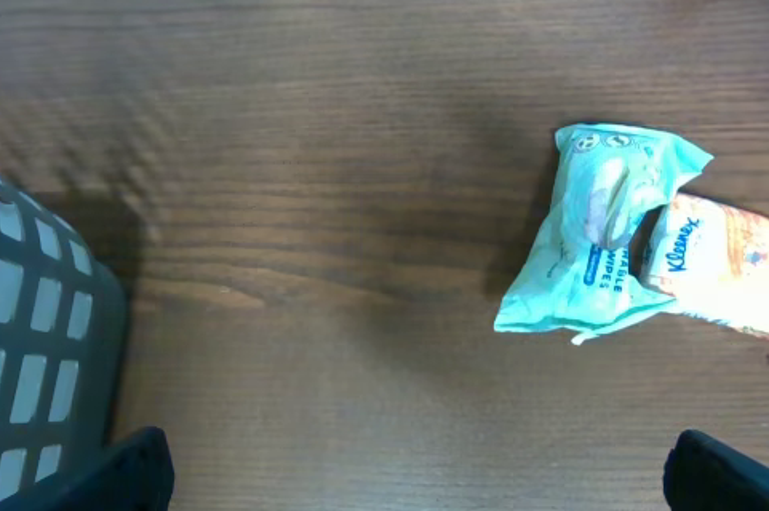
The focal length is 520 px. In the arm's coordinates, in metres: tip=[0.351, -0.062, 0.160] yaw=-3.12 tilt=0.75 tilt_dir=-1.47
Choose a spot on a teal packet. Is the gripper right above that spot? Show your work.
Teal packet: pixel (576, 291)
Spot straight below the gripper: (436, 442)
Error right in the picture ≈ 0.062 m
Error up in the picture ≈ 0.065 m
Picture right, in the arm's axes = (cos(yaw), sin(yaw)) = (cos(-3.12), sin(-3.12)) = (-1.000, -0.022)
Picture up, in the arm's axes = (-sin(yaw), cos(yaw)) = (0.022, -1.000)
Move = error right × picture right + error up × picture up = 0.062 × (-1.000, -0.022) + 0.065 × (0.022, -1.000) = (-0.061, -0.066) m
New position = tip + move = (0.351, -0.062) + (-0.061, -0.066) = (0.290, -0.128) m
Length of the move = √((-0.061)² + (-0.066)²) = 0.090 m
Lined up (within 0.02 m)? 0.090 ≥ 0.02, so no
